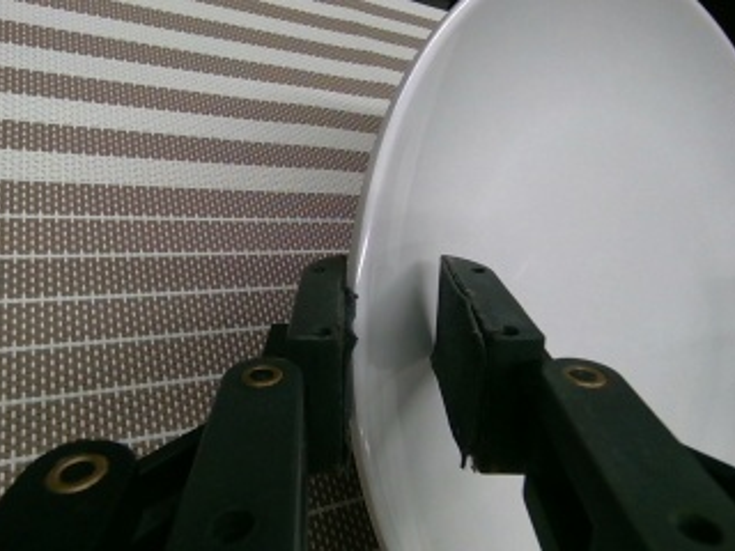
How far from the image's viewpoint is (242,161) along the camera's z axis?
0.174 meters

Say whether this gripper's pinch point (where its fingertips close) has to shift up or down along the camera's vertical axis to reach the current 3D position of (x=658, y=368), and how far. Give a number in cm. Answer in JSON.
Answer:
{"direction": "down", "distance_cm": 2.5}

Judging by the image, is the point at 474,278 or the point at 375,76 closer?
the point at 474,278

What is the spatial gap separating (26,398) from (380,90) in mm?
186

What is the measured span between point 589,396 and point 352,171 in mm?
145

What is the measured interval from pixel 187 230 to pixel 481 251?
0.087 m

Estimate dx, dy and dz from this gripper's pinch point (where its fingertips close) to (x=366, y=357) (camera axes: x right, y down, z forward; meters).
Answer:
(-0.007, 0.008, -0.019)

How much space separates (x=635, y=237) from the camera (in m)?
0.175

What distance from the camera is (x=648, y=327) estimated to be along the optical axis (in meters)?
0.174

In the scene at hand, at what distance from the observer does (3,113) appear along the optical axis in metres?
0.144

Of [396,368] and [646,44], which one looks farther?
[646,44]

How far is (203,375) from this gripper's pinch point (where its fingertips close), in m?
0.056

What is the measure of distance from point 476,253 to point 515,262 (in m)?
0.018

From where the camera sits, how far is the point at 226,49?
7.89 inches

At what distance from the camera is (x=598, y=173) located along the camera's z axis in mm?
168

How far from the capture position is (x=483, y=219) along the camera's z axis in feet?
0.456

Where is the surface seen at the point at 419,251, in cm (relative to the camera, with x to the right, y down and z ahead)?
(1.2, -0.6, 11.8)

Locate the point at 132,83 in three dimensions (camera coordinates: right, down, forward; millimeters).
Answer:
(-82, -67, 170)

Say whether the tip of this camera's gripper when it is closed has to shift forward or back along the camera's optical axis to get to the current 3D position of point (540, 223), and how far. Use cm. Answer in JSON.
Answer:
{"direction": "forward", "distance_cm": 4.2}

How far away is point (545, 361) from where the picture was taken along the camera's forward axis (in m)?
0.074

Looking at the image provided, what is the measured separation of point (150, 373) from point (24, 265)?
0.043 m

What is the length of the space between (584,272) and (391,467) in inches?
4.13

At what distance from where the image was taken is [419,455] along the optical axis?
0.097 metres

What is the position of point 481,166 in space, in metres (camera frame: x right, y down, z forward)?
(0.031, -0.030, 0.137)

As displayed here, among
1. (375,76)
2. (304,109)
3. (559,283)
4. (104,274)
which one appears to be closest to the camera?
(104,274)

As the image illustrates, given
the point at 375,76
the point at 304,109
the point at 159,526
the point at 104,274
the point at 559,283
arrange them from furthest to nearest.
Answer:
the point at 375,76
the point at 304,109
the point at 559,283
the point at 104,274
the point at 159,526

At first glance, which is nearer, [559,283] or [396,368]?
[396,368]
